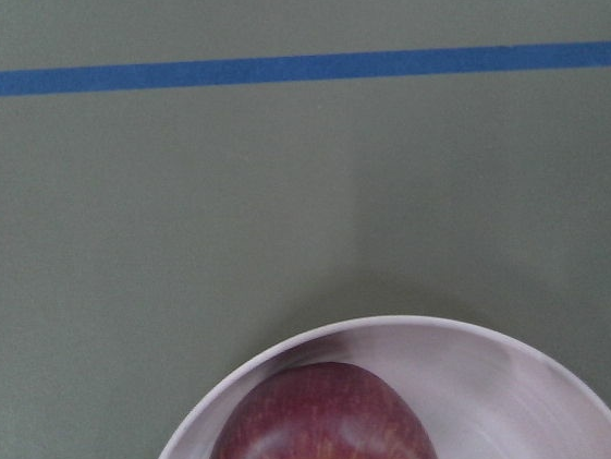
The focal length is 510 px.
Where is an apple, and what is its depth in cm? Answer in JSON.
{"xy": [320, 422], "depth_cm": 14.7}
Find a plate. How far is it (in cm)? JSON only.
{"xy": [508, 417], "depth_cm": 20.1}
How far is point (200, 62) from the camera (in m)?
0.205
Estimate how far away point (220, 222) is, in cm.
20.9
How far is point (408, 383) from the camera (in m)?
0.204
